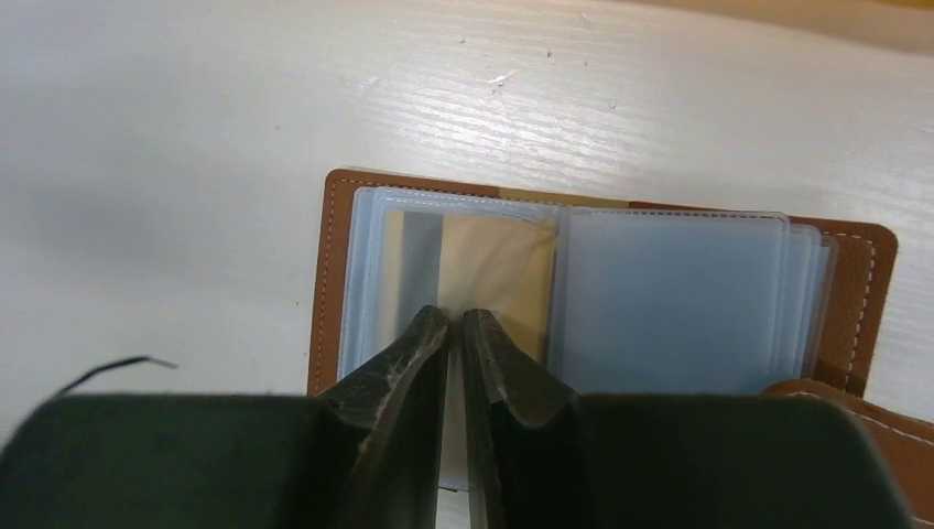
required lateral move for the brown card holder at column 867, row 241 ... right
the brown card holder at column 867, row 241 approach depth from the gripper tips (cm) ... 1.0
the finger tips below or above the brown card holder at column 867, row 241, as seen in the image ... below
